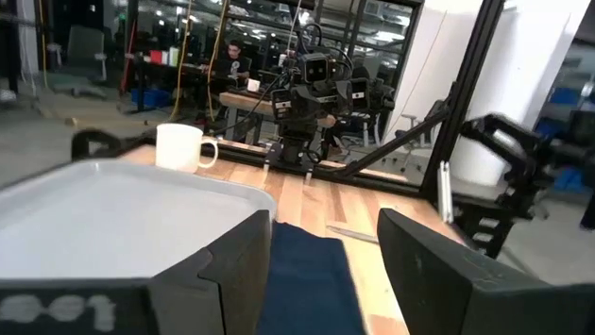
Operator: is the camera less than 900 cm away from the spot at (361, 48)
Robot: Yes.
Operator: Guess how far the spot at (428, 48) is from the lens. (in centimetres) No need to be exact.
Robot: 377 cm.
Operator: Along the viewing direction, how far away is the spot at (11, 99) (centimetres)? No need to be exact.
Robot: 365 cm.
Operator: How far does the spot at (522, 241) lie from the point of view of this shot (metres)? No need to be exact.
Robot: 2.87 m.
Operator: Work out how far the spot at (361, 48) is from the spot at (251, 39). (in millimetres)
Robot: 1449 mm.
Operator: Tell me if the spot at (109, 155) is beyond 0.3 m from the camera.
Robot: Yes.
